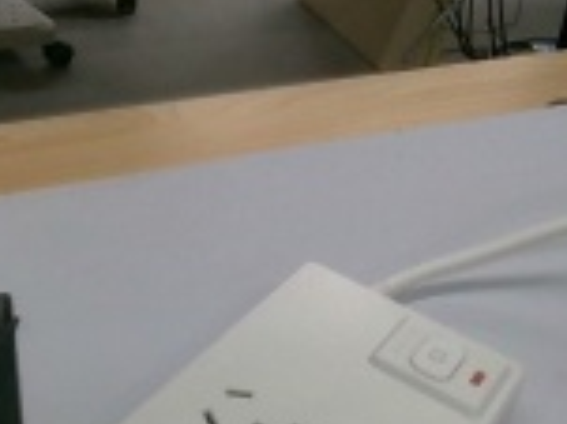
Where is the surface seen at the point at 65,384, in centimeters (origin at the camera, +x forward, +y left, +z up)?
(26.8, 7.4, -5.8)

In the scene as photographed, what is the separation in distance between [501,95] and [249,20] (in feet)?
5.215

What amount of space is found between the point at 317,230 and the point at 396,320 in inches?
3.36

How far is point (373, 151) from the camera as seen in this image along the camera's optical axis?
41.3cm

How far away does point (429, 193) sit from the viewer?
0.388 meters

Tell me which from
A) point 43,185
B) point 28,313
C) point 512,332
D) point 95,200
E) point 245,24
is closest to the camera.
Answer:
point 28,313

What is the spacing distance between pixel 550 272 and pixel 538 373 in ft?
0.206

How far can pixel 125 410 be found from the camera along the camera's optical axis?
0.261 meters

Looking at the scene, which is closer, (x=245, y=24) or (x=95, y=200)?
(x=95, y=200)

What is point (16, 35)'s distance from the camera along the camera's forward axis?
168.5 cm

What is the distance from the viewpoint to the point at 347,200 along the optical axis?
37.6 centimetres

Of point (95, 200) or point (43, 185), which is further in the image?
point (43, 185)

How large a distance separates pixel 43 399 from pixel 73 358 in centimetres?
2.1

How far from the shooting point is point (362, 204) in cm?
37.5

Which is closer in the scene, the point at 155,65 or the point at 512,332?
the point at 512,332

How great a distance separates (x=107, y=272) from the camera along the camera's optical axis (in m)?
0.318

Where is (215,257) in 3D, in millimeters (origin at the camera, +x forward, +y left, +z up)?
(332, 28, -19)

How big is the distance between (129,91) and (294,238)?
1395 millimetres

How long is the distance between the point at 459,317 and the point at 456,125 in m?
0.151

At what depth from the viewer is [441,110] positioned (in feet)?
1.605

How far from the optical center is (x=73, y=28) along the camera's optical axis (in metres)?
1.913

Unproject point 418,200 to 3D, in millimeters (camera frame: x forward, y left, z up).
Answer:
(381, -61, 4)

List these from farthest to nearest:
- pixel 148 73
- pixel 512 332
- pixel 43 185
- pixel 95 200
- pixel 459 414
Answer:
pixel 148 73, pixel 43 185, pixel 95 200, pixel 512 332, pixel 459 414
